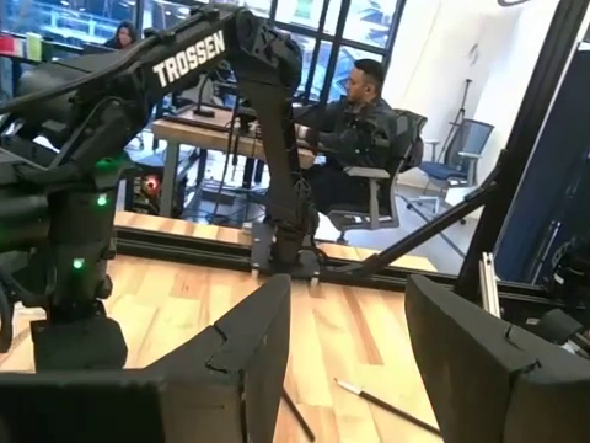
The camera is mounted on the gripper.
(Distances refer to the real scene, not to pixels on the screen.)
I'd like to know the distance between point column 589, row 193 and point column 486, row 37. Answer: 219.0 centimeters
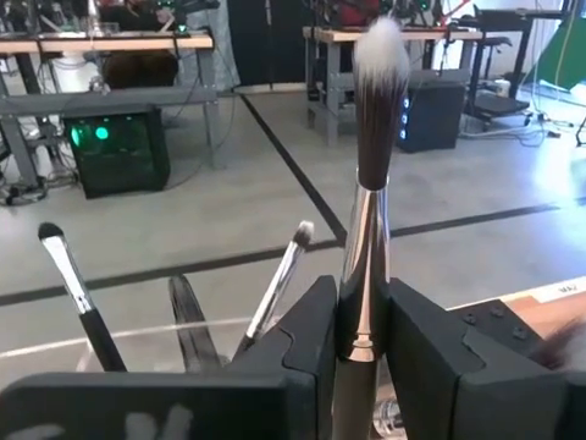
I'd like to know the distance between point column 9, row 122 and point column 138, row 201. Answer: 90.9 centimeters
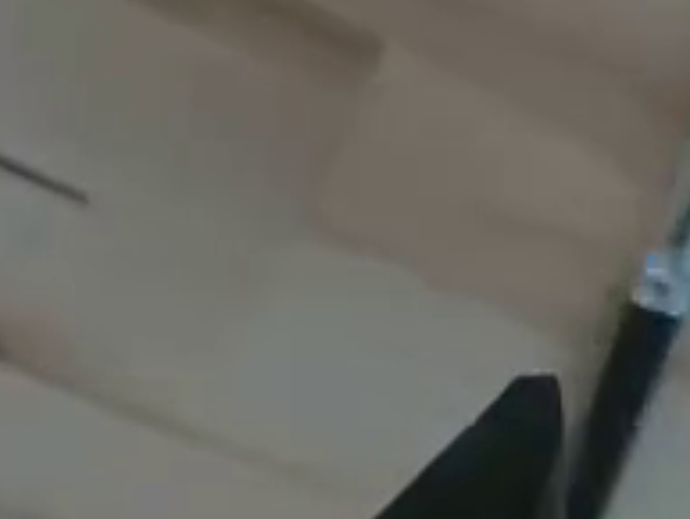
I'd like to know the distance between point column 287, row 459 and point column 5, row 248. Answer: 3.9 centimeters
